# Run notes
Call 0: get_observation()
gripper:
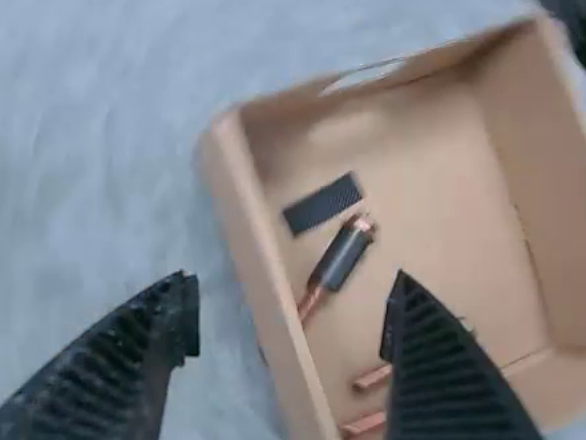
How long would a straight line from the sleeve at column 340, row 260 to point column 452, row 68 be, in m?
0.132 metres.
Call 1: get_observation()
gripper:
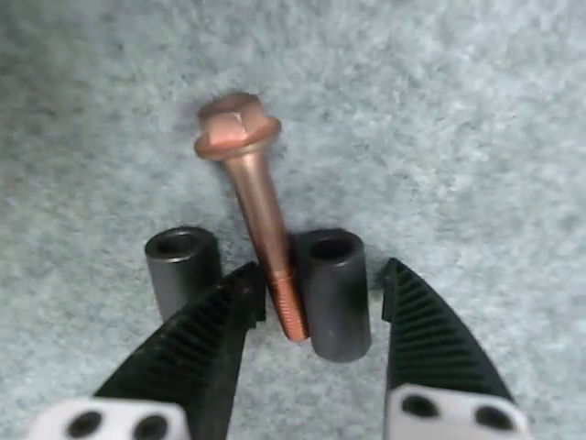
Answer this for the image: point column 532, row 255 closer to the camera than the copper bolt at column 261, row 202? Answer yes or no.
No.
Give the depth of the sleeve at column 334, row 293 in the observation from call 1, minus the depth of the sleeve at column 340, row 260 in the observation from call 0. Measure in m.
-0.216 metres.
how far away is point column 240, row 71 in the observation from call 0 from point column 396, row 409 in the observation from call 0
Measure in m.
0.264 metres.
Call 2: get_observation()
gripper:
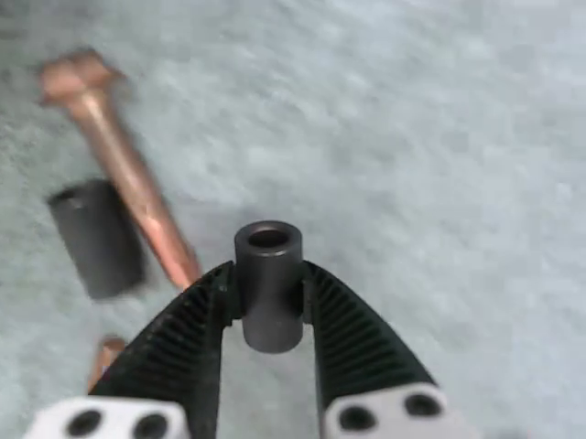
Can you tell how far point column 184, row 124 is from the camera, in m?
0.122 metres.
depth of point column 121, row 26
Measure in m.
0.108 metres.
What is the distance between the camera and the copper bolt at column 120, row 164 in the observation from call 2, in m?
0.117 metres.
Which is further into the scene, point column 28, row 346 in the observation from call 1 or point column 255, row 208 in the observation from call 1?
Point column 28, row 346 in the observation from call 1.
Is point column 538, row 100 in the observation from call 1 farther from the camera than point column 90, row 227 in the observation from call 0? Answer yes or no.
No.
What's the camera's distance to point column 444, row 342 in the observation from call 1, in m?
0.094 metres.
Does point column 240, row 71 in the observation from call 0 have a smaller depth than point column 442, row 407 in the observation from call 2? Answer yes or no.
No.
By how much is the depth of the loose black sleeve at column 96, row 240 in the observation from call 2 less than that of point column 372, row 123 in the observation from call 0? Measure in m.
0.223 metres.
